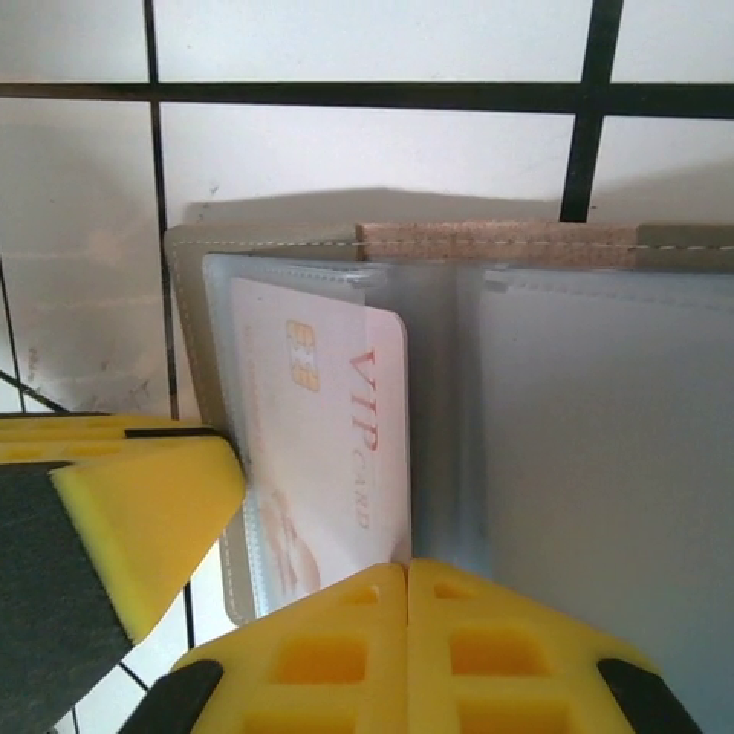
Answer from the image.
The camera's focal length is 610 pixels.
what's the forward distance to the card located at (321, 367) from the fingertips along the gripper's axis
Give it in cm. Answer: Roughly 2.7 centimeters.
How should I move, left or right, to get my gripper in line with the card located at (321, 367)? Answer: Left.
